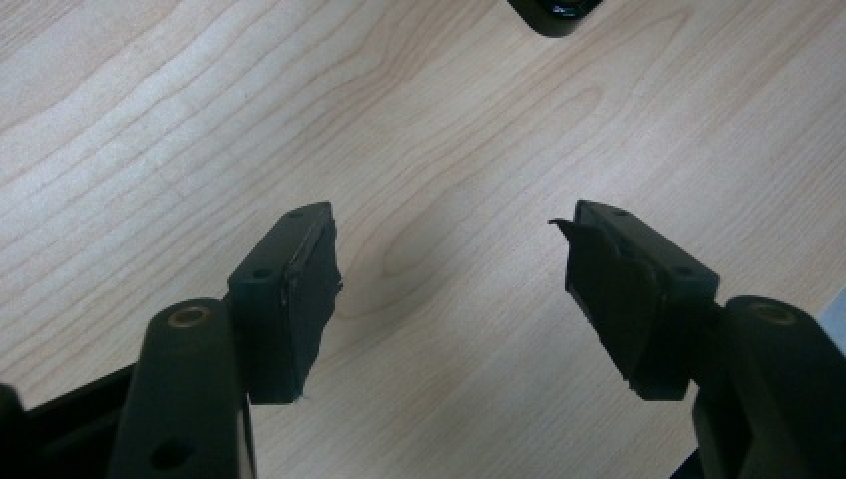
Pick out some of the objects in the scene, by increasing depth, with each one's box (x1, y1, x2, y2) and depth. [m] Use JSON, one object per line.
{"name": "black plastic object", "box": [108, 299, 255, 479], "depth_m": 0.062}
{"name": "black plastic object", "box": [227, 202, 341, 403], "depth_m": 0.086}
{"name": "black plastic object", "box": [553, 200, 718, 399], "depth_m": 0.090}

